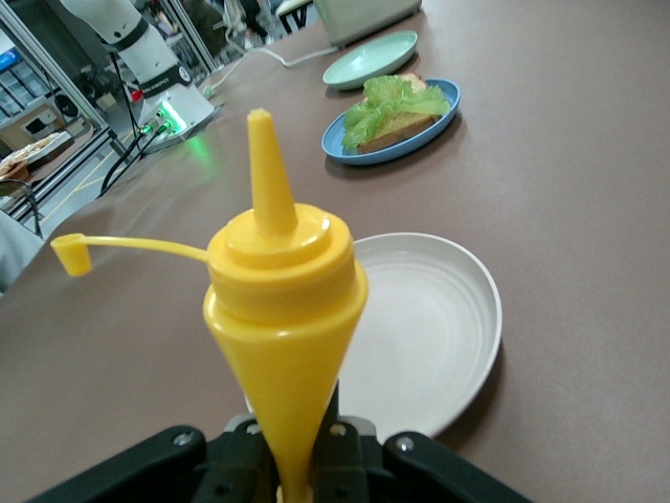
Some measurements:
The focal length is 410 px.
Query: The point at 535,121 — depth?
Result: Close to 44.7 centimeters.
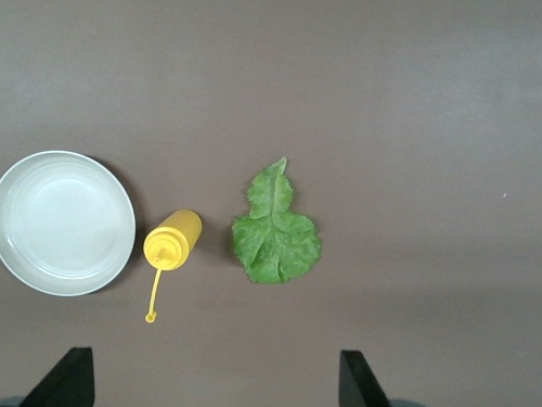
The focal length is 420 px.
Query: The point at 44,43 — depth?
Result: Close to 53.5 centimeters.
